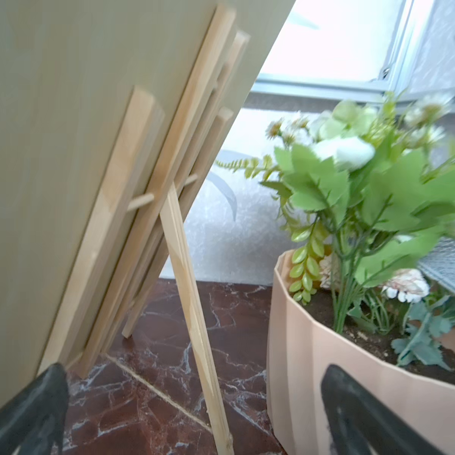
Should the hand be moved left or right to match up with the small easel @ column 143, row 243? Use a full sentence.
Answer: In the photo, the small easel @ column 143, row 243 is found to the left of the gripper.
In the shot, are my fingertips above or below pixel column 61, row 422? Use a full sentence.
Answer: In the shot, the fingertips are above pixel column 61, row 422.
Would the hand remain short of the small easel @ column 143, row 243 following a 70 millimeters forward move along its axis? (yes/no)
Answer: Yes
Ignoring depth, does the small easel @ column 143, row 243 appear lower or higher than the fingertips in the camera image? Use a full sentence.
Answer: The small easel @ column 143, row 243 is higher in the camera image.
